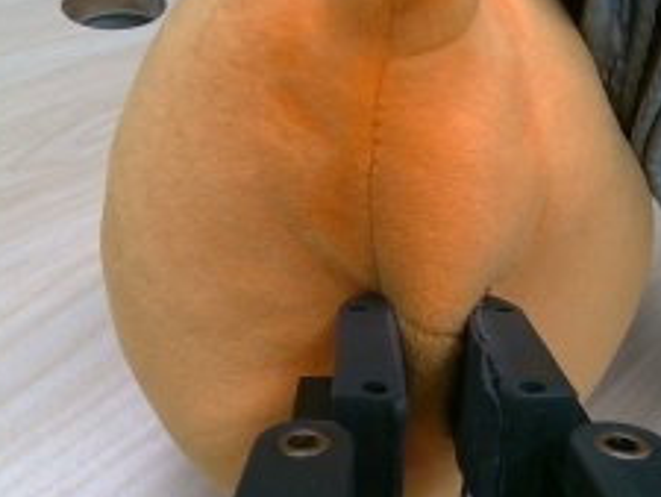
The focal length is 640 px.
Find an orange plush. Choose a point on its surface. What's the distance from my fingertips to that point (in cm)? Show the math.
Where the fingertips would meet: at (428, 351), depth ≈ 11.2 cm
Orange plush: at (371, 145), depth ≈ 8.8 cm
Ahead = object depth − fingertip depth = 8.8 − 11.2 = -2.4 cm
Right of the fingertips ≈ -1.0 cm
Down from the fingertips ≈ -3.0 cm
Total distance = √(ahead² + right² + down²) = √((-2.4)² + (-1.0)² + (-3.0)²) = 4.0 cm
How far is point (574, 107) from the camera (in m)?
0.10
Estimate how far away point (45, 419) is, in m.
0.18
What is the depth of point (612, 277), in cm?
12.4
